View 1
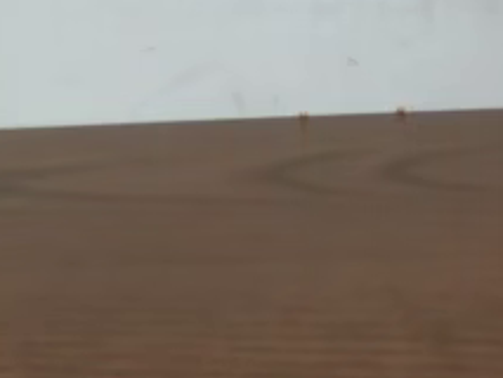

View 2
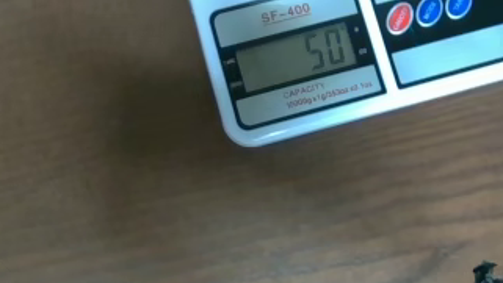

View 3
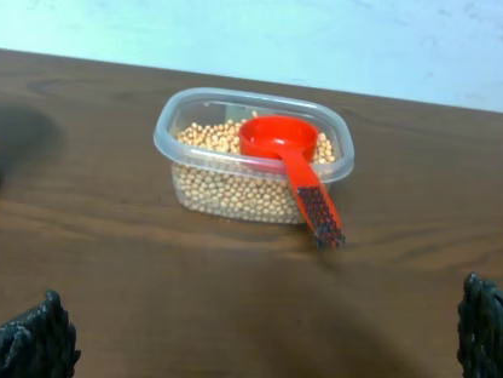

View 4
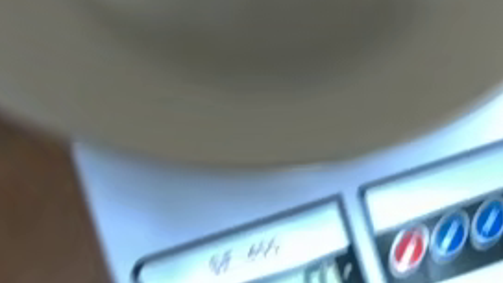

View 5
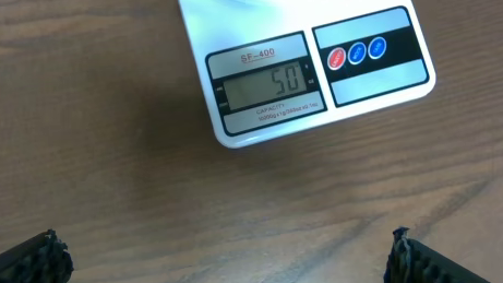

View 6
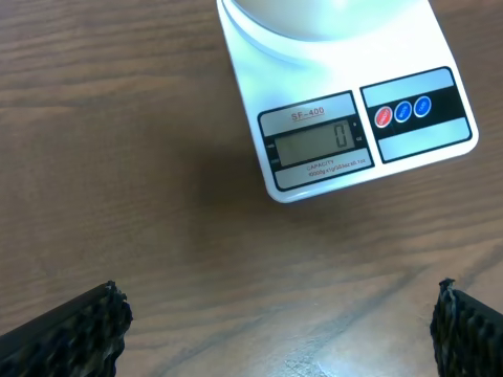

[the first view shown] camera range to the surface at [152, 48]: 59.4 centimetres
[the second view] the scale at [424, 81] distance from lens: 22.7 centimetres
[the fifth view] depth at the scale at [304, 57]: 23.1 centimetres
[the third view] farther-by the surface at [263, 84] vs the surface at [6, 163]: 21.3 centimetres
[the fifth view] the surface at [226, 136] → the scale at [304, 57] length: 7.3 centimetres
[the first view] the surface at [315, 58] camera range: 58.9 centimetres
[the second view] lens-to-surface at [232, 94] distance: 22.2 centimetres
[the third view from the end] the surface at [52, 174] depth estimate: 21.2 centimetres
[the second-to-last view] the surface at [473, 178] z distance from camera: 24.1 centimetres
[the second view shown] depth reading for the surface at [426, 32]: 22.9 centimetres
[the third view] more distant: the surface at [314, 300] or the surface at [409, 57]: the surface at [409, 57]
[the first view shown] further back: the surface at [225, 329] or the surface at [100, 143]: the surface at [100, 143]
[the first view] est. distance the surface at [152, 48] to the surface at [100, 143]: 8.2 centimetres
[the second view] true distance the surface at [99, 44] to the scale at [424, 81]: 15.2 centimetres
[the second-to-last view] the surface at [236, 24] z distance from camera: 23.0 centimetres
